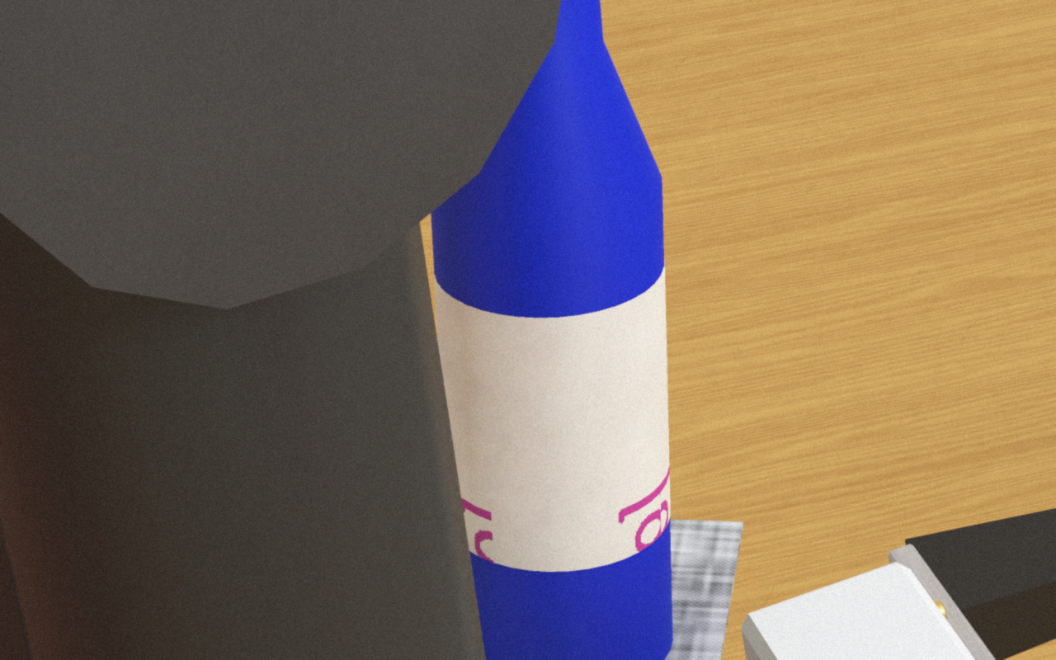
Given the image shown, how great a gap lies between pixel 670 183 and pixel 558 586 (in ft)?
7.161

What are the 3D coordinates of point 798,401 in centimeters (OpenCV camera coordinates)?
(21.1, 5.6, 272.9)

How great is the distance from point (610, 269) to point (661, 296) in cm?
2.7

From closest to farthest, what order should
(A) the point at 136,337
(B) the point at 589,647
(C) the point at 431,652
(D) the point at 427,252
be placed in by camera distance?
(A) the point at 136,337 → (C) the point at 431,652 → (B) the point at 589,647 → (D) the point at 427,252

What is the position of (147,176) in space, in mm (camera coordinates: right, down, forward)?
(-53, -21, 483)

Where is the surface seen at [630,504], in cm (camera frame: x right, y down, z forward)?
(2.7, 4.6, 91.6)

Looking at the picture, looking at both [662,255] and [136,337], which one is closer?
[136,337]

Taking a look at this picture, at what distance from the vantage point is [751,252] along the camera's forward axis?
2.962 metres

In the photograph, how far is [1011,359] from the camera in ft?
9.109

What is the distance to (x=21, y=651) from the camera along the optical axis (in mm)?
586

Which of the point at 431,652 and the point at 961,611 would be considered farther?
the point at 961,611

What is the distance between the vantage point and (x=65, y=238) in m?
0.480

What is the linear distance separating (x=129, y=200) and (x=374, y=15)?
0.143 ft

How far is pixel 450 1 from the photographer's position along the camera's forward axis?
0.497 metres

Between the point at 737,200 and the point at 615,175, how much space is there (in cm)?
218.5

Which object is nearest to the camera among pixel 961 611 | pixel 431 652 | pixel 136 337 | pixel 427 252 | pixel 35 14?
pixel 35 14

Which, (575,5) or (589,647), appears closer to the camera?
(575,5)

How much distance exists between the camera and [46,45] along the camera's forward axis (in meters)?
0.467

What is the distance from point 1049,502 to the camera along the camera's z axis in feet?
8.459

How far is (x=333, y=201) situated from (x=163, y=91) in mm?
34

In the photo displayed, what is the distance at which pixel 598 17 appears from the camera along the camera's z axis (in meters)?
0.872

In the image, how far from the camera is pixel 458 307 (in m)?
0.894
